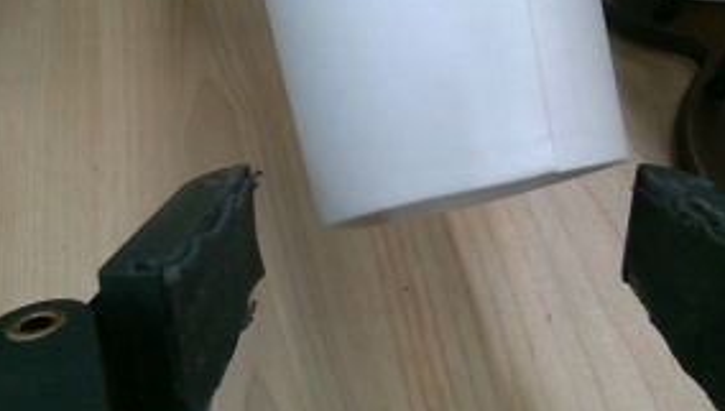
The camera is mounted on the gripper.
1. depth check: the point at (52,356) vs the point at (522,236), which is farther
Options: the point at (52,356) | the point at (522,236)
the point at (522,236)
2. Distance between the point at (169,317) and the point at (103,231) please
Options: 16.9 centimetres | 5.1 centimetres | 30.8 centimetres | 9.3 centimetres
16.9 centimetres
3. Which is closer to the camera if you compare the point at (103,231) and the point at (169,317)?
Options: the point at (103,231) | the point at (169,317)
the point at (169,317)
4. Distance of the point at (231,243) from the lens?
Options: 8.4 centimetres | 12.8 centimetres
8.4 centimetres
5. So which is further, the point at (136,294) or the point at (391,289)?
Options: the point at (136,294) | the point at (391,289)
the point at (391,289)
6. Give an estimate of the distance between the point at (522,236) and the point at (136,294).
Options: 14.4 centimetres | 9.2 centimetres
14.4 centimetres
